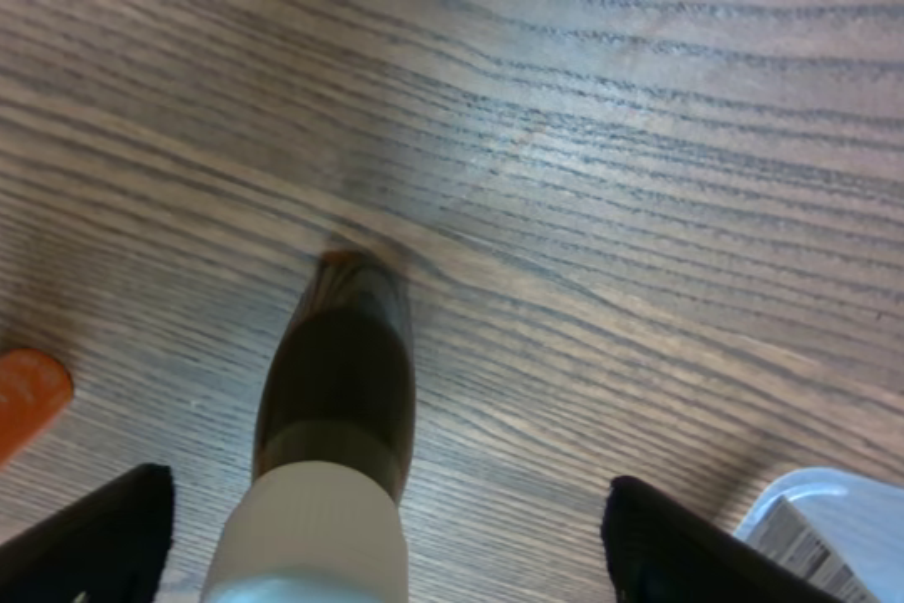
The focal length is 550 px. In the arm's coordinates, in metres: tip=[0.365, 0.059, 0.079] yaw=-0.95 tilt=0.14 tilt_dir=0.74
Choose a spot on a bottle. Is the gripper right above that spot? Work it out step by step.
Bottle: pixel (312, 546)
Spot straight below the gripper: (382, 495)
Error right in the picture ≈ -0.009 m
Error up in the picture ≈ 0.010 m, ignoring height (the point only appears below the landing spot because of the viewpoint)
Picture right, in the arm's axes = (cos(yaw), sin(yaw)) = (cos(-0.95), sin(-0.95)) = (0.582, -0.813)
Picture up, in the arm's axes = (-sin(yaw), cos(yaw)) = (0.813, 0.582)
Move = error right × picture right + error up × picture up = -0.009 × (0.582, -0.813) + 0.010 × (0.813, 0.582) = (0.003, 0.013) m
Goal = tip + move = (0.365, 0.059) + (0.003, 0.013) = (0.368, 0.072) m
Distance to move = √(0.003² + 0.013²) = 0.013 m
Lined up (within 0.02 m)? 0.013 < 0.02, so yes
